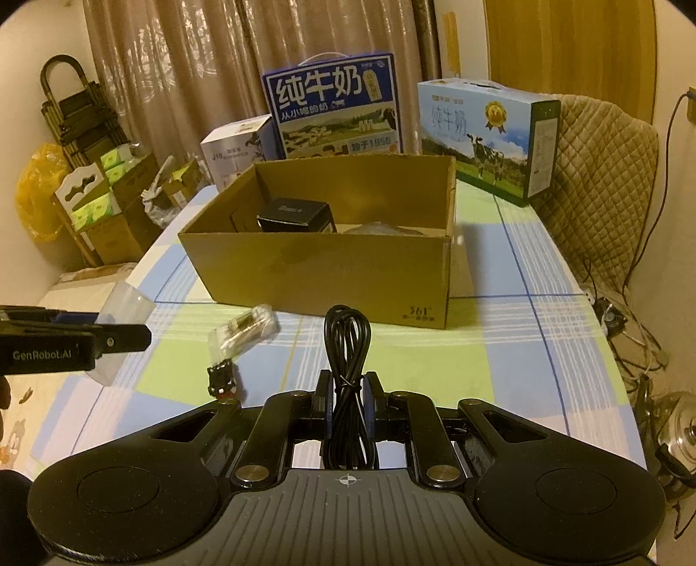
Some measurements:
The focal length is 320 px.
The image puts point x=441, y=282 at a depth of 31.5 cm.
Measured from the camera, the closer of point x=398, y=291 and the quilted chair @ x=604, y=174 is point x=398, y=291.
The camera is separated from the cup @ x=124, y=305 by 18.8 cm.
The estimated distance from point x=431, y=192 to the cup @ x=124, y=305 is 42.5 cm.
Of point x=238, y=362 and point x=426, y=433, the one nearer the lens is point x=426, y=433.
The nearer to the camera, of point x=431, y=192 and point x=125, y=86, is point x=431, y=192.
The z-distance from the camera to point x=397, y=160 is 43.9 cm.
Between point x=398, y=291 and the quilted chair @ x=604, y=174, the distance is 69.2 cm.
